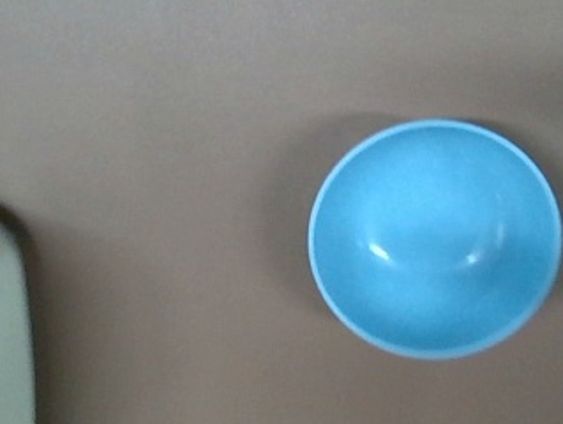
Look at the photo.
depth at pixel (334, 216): 386mm
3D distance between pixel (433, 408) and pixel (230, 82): 249mm
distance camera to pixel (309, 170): 418mm
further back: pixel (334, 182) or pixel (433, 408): Pixel (433, 408)
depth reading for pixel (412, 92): 396mm
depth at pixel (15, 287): 438mm
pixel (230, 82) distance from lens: 410mm
